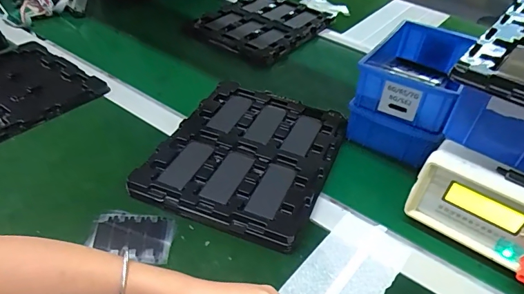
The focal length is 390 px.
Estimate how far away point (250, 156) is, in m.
0.538
